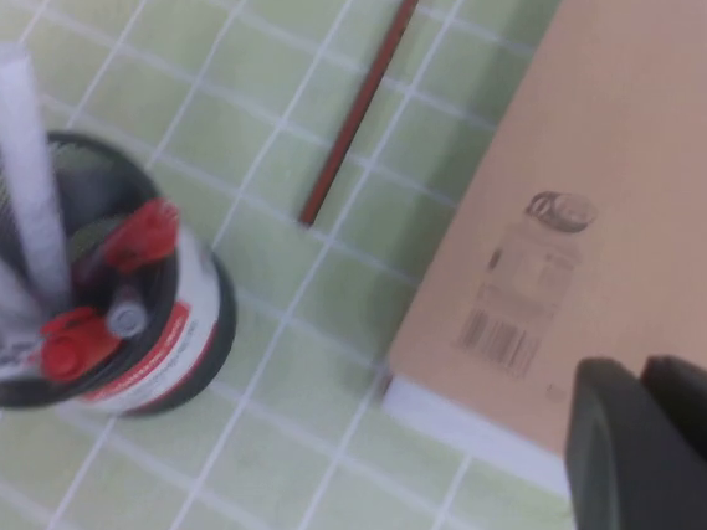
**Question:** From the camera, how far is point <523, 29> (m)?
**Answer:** 0.353 m

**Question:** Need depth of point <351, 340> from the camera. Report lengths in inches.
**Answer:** 12.8 in

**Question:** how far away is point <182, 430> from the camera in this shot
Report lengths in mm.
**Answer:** 322 mm

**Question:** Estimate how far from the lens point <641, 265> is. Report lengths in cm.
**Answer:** 29.2 cm

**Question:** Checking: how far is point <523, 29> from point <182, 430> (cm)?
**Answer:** 23.9 cm

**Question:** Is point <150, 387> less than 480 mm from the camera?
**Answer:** yes

